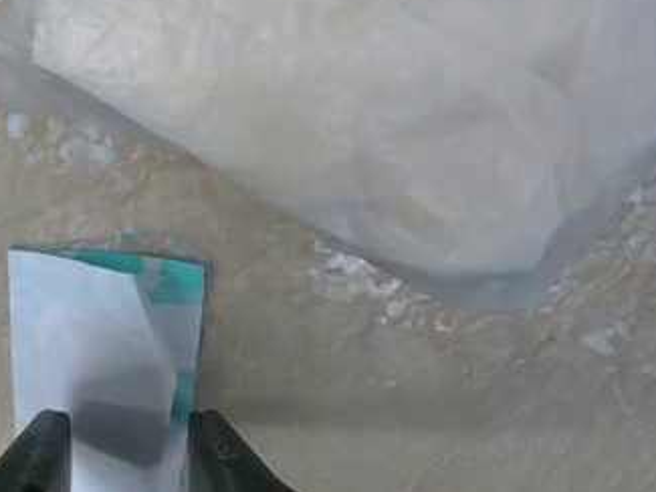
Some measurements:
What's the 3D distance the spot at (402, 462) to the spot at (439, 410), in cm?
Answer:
1.2 cm
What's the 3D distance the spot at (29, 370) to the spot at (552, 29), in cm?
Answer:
9.5 cm
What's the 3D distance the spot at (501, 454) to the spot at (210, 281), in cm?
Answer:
6.2 cm
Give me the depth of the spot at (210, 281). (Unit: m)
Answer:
0.145 m
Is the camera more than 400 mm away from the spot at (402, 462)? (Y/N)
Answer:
N
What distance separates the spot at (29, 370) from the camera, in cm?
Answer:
14.5 cm
